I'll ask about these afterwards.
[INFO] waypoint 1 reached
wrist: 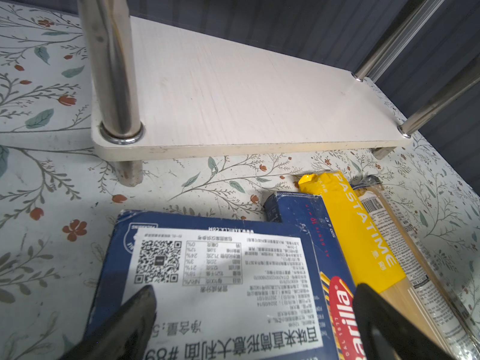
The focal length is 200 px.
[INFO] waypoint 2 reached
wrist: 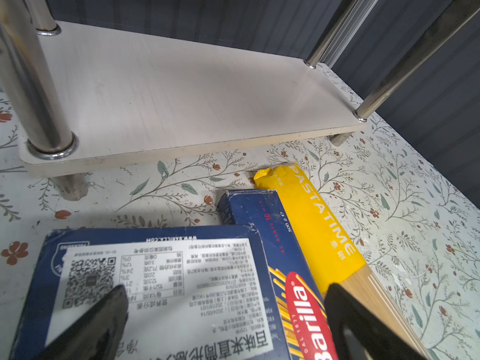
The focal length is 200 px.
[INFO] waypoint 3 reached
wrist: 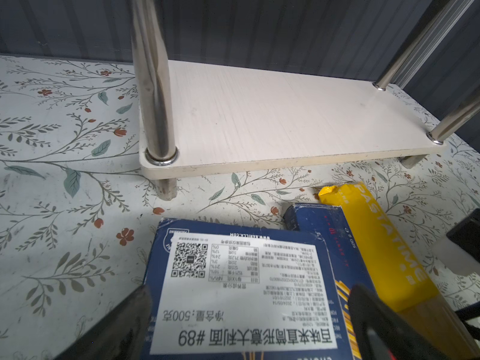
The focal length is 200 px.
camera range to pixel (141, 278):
0.196 m
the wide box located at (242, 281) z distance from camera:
0.138 m
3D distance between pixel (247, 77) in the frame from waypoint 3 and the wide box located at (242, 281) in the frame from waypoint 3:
0.295 m
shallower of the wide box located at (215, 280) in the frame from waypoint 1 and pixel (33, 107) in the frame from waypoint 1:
the wide box located at (215, 280) in the frame from waypoint 1
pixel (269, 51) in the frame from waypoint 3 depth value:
0.508 m
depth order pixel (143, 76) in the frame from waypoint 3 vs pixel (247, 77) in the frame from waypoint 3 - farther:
pixel (247, 77) in the frame from waypoint 3
